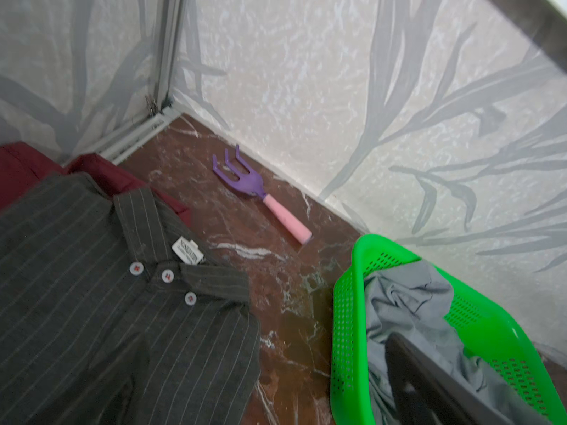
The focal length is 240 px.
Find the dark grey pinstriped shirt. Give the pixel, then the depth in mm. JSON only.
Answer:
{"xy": [56, 294], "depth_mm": 171}

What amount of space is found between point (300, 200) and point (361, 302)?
0.238 metres

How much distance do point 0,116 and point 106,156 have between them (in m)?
0.110

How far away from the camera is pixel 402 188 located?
49.3cm

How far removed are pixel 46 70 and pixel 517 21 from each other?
0.561m

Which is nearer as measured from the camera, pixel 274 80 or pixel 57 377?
pixel 57 377

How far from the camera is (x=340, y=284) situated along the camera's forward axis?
14.71 inches

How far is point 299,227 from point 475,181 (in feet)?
1.070

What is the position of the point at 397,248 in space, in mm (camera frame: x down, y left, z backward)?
(53, -178, -390)

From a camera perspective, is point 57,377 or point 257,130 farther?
point 257,130

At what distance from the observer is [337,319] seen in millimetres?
349

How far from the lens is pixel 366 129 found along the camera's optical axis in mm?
436

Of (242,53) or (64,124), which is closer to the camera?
(64,124)

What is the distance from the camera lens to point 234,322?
239 mm

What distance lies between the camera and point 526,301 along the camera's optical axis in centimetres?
60.2

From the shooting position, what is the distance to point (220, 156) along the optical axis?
0.432 metres

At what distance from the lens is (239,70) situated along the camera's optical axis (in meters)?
0.417

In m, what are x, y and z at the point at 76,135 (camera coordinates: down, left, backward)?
(-0.108, 0.311, -0.336)
